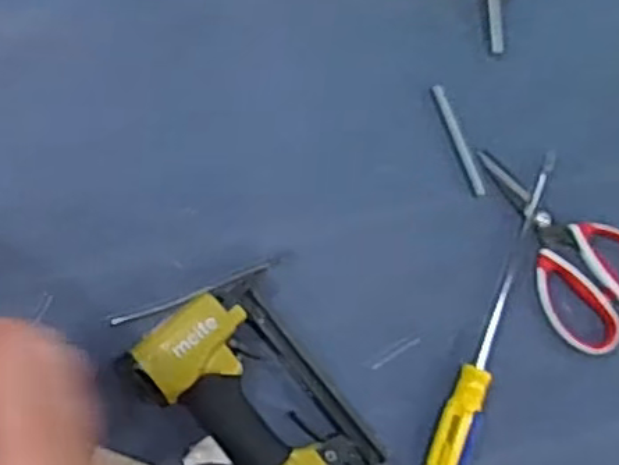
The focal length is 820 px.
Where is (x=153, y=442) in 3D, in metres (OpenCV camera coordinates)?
(-0.131, 0.171, 0.667)

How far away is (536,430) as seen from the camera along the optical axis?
0.743 m

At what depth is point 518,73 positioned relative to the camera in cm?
79.7

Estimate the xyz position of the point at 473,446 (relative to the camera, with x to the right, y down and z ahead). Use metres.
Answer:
(0.123, 0.171, 0.717)

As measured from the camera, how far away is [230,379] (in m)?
0.677

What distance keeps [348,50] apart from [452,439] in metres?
0.341

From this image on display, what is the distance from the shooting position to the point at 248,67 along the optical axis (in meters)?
0.743

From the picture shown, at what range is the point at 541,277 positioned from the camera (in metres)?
0.767

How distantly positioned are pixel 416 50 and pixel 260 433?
0.359 m

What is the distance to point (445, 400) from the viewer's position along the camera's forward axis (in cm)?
72.9

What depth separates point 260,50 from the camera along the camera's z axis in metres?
0.745

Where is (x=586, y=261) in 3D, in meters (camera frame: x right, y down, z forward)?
(0.225, 0.023, 0.775)

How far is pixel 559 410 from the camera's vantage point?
2.490 ft

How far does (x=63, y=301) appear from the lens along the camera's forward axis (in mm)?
657
